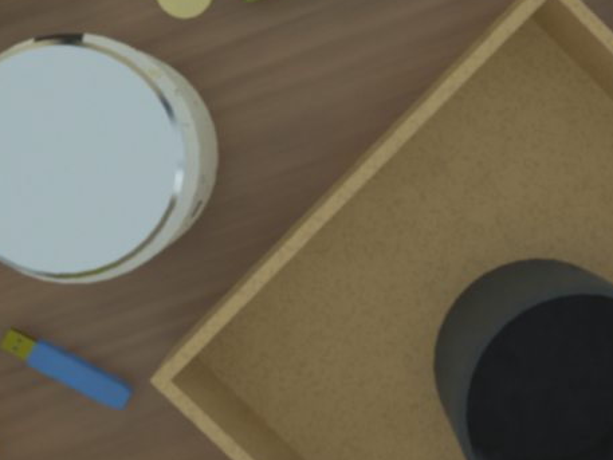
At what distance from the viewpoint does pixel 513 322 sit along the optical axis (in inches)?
22.25

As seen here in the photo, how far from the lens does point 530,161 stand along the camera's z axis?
56.5cm

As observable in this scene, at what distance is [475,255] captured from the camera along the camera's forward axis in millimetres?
567

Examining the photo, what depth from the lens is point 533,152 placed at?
564 millimetres

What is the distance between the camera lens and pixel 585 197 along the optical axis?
1.855ft

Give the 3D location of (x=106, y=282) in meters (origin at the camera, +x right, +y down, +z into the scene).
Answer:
(-0.079, 0.021, 0.573)

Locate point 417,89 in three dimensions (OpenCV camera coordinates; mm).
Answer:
(45, -56, 566)

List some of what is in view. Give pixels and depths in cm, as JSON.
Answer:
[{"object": "jar", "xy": [78, 157], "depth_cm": 46.0}, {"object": "plug", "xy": [69, 369], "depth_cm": 56.4}, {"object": "mug", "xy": [580, 394], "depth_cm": 56.7}]

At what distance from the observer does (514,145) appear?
1.851 feet

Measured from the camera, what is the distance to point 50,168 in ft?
1.509

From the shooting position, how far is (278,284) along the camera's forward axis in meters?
0.569

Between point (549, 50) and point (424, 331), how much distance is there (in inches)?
4.87
